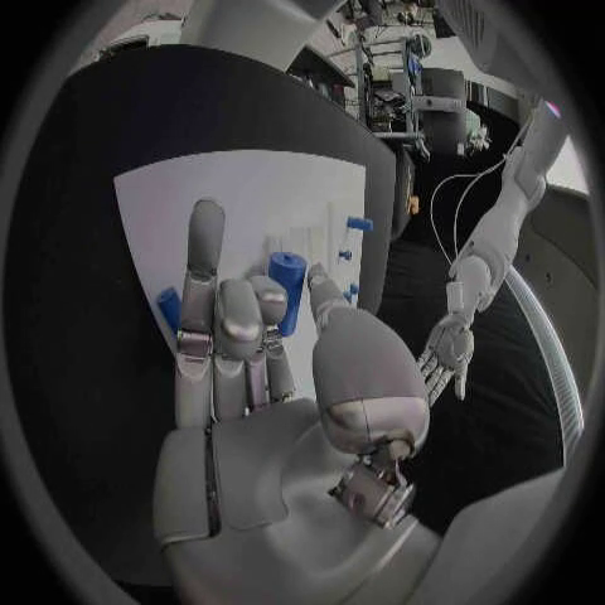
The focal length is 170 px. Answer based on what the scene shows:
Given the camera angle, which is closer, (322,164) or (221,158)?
(221,158)

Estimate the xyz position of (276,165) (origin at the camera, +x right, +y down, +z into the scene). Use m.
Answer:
(-0.020, -0.104, 0.141)

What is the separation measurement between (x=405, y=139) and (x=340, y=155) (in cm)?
112.7

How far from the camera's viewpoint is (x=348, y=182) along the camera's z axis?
9.97 inches

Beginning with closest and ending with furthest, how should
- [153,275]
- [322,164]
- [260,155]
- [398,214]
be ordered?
[153,275] < [260,155] < [322,164] < [398,214]

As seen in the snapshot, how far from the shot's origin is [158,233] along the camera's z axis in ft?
0.273

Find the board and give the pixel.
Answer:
(150, 201)

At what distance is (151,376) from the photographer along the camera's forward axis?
0.098 metres

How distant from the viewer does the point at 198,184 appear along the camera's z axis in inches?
3.73

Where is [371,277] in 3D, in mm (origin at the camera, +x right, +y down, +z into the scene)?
(240, -63, 522)

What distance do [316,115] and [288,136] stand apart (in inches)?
2.59

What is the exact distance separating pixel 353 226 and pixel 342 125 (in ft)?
0.455

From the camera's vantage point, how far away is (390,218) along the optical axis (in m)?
0.595

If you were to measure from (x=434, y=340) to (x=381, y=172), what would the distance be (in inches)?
15.23

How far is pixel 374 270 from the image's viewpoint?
21.32 inches

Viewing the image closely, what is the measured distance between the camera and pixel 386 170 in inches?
17.42

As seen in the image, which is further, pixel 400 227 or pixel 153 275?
pixel 400 227

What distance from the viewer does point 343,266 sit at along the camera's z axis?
11.91 inches
